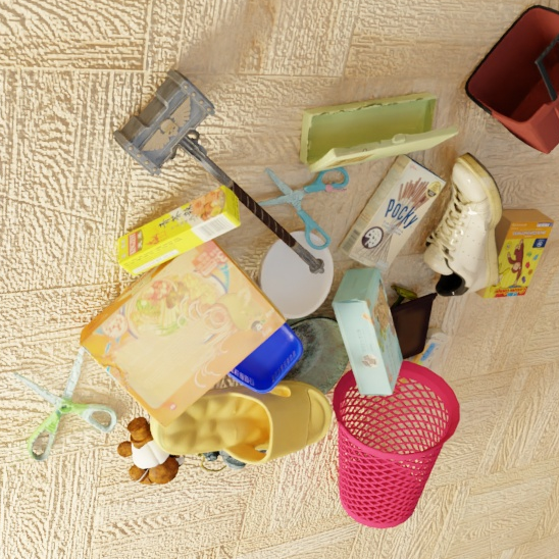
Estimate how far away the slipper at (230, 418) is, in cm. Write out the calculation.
Opposite edges: (151, 435), (333, 414)
Actual size across the line of sight ≈ 23.9 cm
Apparent size = √((333 - 151)² + (435 - 414)²) = 183 px
Focal length ≈ 940 px
Depth = focal length × actual size / apparent size = 940 × 23.9 / 183 = 122.8 cm
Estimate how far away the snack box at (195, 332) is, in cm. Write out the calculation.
Opposite edges: (118, 383), (245, 272)
Actual size across the line of sight ≈ 19.8 cm
Apparent size = √((245 - 118)² + (383 - 272)²) = 169 px
Depth = focal length × actual size / apparent size = 940 × 19.8 / 169 = 110.1 cm
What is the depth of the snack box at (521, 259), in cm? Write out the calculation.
Opposite edges: (531, 209), (498, 297)
Actual size across the line of sight ≈ 14.2 cm
Apparent size = √((531 - 498)² + (297 - 209)²) = 94 px
Depth = focal length × actual size / apparent size = 940 × 14.2 / 94 = 142.0 cm
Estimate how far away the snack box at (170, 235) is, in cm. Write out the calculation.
Opposite edges: (117, 262), (238, 201)
Actual size across the line of sight ≈ 14.9 cm
Apparent size = √((238 - 117)² + (262 - 201)²) = 136 px
Depth = focal length × actual size / apparent size = 940 × 14.9 / 136 = 103.0 cm
